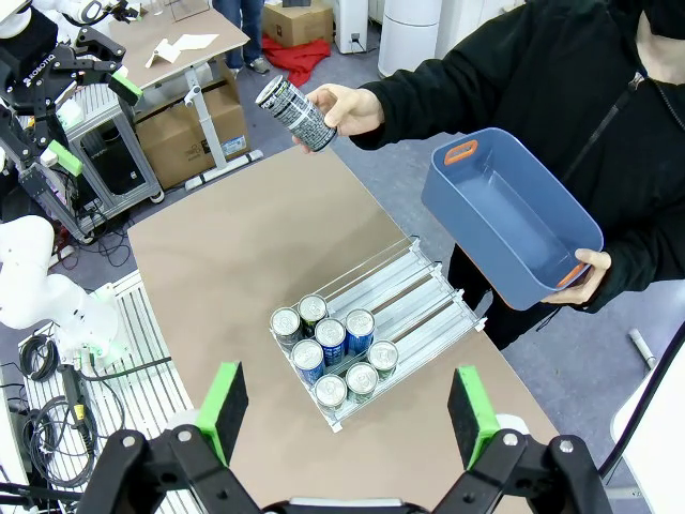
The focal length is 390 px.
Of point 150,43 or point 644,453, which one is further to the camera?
point 150,43

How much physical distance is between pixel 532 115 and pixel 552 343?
145.9 centimetres

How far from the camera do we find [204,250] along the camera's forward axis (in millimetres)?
878

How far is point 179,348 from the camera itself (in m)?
0.763

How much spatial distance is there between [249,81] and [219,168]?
3.023 ft

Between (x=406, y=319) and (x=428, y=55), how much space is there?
2152 mm

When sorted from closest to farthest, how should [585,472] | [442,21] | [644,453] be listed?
1. [585,472]
2. [644,453]
3. [442,21]

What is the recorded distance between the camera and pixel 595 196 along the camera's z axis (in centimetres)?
56.3

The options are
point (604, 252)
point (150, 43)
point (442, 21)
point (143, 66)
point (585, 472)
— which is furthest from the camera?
point (442, 21)

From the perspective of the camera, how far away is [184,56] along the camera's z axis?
4.735 feet

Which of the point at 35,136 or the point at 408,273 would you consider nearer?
the point at 35,136

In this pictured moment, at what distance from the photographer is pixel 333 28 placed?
2.629 meters

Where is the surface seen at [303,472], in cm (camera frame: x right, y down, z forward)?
(-6.9, 38.5, 64.7)

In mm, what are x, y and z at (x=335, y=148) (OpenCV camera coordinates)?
(-28, -711, 2243)

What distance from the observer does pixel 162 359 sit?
83.9 cm

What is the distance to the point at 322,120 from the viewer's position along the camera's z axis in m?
0.519

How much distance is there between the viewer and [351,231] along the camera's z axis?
0.896 metres

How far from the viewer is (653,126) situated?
430mm

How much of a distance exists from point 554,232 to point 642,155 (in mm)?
217

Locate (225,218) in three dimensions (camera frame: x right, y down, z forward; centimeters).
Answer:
(-28.4, -11.8, 92.0)

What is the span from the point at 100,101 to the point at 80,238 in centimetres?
79.4

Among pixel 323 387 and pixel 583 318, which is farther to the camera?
pixel 583 318

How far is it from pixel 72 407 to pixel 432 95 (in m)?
1.081
